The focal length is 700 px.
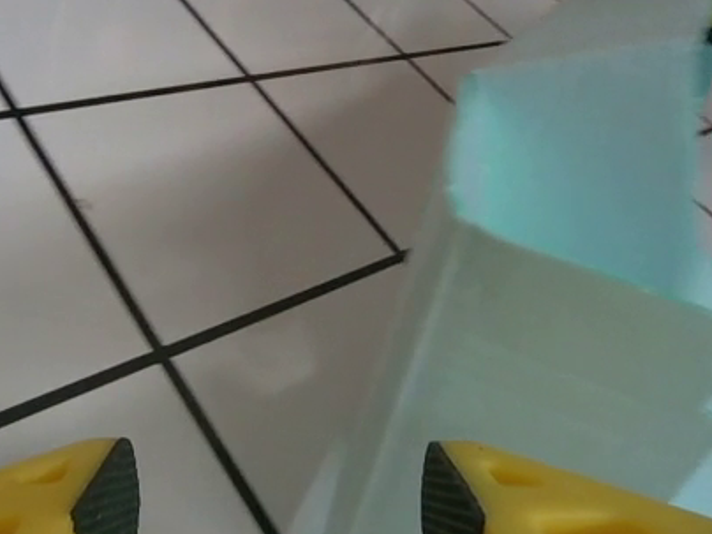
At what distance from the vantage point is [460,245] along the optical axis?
0.097 meters

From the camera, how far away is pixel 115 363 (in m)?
0.178

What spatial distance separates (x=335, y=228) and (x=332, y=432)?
0.260ft

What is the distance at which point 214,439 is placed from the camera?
178 millimetres

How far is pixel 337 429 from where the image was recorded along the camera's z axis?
0.197 metres

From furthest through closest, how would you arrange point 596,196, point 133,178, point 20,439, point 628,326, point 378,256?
point 378,256 > point 133,178 > point 20,439 > point 596,196 > point 628,326

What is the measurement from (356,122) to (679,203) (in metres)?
0.188

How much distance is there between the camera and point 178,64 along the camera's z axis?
0.883 feet

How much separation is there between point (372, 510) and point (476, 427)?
33 mm

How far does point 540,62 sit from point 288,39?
21.2 cm

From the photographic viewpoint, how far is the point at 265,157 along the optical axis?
0.255m

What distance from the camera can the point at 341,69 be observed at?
316 mm

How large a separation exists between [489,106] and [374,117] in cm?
17.8

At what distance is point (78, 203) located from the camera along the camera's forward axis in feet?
0.672

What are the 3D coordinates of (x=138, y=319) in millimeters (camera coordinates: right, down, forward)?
(-60, 15, 189)

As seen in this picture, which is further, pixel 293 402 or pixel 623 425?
pixel 293 402

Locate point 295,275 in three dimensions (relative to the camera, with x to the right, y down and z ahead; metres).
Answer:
(-0.020, 0.003, 0.225)

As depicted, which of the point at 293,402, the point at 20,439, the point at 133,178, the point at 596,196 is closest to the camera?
the point at 596,196

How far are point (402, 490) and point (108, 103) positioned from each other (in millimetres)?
176

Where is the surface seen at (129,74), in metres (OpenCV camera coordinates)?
(-0.086, -0.073, 0.253)

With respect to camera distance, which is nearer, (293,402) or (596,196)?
(596,196)

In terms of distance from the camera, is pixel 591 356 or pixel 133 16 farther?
pixel 133 16

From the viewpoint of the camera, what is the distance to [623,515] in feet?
0.247
